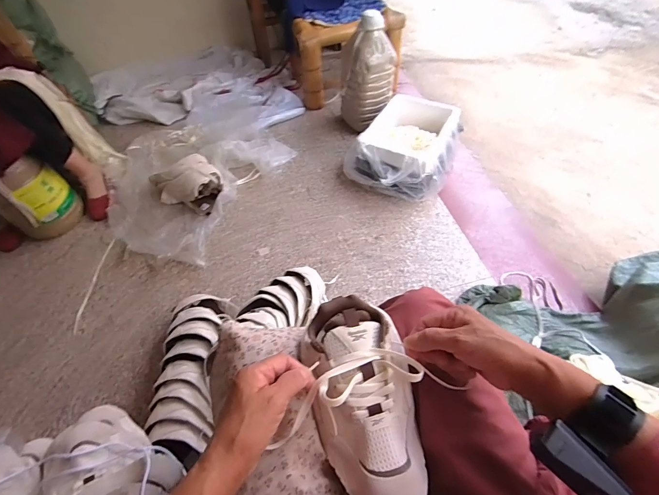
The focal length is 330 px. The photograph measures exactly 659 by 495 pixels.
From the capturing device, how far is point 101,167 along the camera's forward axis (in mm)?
1224

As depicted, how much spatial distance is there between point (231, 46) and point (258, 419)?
220.1 centimetres

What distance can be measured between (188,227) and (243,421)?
37.27 inches

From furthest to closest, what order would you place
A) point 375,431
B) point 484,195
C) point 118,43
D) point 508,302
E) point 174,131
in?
1. point 118,43
2. point 174,131
3. point 484,195
4. point 508,302
5. point 375,431

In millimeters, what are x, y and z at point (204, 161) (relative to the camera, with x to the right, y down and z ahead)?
(-431, -297, 1162)

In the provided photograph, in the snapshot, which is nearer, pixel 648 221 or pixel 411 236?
pixel 411 236

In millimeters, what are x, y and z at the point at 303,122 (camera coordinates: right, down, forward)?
(-111, -544, 1461)

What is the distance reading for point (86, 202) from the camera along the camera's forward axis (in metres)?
1.147

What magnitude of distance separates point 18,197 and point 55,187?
0.366ft

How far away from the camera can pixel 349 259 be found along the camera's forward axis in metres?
1.008

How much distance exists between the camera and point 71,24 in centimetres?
190.0

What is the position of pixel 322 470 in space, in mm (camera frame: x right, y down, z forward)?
(-7, 238, 354)

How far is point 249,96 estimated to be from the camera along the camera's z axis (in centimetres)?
150.2

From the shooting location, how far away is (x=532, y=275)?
0.955 meters

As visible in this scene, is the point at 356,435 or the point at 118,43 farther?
the point at 118,43

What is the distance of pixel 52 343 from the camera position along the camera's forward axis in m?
0.874

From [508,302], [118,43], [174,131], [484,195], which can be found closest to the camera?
[508,302]

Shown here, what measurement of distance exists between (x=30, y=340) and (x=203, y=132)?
90.4 cm

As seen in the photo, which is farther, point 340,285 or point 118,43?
point 118,43

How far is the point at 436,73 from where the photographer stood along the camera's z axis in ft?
5.536

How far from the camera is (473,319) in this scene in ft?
1.121

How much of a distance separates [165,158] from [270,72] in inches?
28.99

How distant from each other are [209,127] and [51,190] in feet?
1.957
